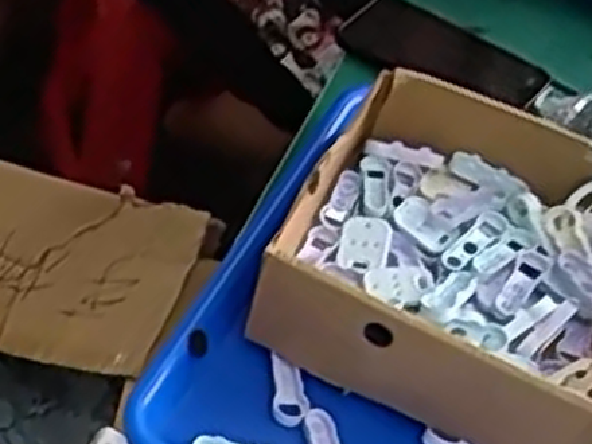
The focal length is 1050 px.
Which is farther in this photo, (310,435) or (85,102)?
(85,102)

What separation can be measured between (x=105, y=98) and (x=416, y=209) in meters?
0.98

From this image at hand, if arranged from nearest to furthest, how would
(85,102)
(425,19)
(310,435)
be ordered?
1. (310,435)
2. (425,19)
3. (85,102)

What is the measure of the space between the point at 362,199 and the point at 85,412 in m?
0.49

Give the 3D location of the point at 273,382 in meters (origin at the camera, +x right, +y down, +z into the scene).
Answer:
(-0.013, 0.092, 0.605)

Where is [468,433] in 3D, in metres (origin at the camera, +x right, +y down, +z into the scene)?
(0.091, 0.114, 0.581)

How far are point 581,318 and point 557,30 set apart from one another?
31.6 centimetres

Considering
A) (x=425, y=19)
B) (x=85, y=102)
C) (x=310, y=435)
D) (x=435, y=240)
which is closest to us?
(x=310, y=435)

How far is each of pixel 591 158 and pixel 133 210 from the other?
0.43 metres

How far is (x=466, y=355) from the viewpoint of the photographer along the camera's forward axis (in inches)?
21.29

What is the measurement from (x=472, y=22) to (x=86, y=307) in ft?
1.30

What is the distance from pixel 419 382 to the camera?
568mm

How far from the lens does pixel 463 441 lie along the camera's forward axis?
586 millimetres

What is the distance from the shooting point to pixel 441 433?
59.0 centimetres

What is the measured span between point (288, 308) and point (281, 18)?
57.8 cm

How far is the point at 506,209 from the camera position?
690 mm

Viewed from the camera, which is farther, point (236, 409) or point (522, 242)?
point (522, 242)

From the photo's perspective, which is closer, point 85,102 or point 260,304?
point 260,304

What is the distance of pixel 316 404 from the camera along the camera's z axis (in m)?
0.60

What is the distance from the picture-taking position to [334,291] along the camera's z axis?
55.8cm

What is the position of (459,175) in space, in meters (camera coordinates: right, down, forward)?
(0.102, -0.028, 0.710)

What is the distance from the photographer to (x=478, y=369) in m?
0.54

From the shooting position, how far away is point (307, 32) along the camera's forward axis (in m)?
1.08
